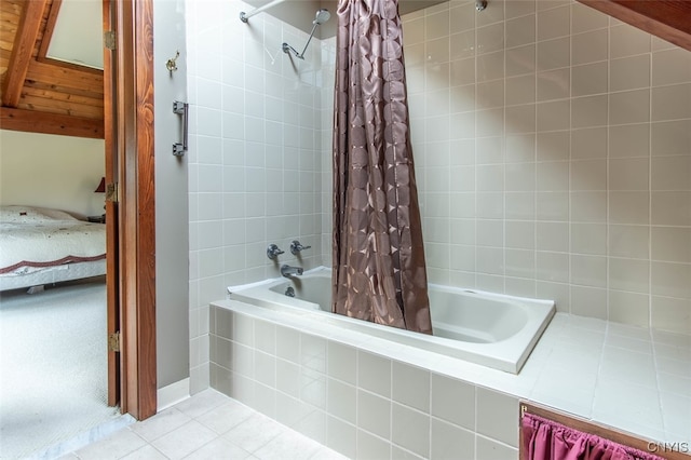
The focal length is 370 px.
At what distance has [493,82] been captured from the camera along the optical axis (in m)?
1.89

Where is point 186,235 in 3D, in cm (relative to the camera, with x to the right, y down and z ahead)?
(-79, 3, 181)

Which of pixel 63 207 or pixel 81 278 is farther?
pixel 63 207

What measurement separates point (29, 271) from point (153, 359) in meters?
2.76

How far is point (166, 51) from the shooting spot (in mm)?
1703

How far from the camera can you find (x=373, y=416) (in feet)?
4.35

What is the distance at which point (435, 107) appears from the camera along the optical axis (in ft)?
6.84

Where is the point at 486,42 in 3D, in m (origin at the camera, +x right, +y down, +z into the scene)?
(0.73, -0.97, 1.91)

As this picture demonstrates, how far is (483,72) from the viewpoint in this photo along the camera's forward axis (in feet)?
6.30

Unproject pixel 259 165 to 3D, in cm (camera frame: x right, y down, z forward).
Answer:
(-51, -38, 216)

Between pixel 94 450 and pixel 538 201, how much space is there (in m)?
2.22

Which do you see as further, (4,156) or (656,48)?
(4,156)

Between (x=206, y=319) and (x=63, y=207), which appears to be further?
(x=63, y=207)

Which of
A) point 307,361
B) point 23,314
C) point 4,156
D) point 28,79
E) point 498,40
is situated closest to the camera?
point 307,361

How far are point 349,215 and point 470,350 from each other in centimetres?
80

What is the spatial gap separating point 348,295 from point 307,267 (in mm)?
821

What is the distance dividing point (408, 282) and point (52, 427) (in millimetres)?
1668

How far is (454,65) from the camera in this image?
2.01m

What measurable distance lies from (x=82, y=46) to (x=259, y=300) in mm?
3676

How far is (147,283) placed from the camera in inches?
65.1

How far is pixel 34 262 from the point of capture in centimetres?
348

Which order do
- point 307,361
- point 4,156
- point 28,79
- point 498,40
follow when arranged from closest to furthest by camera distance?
point 307,361 → point 498,40 → point 28,79 → point 4,156

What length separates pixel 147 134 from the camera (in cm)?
163
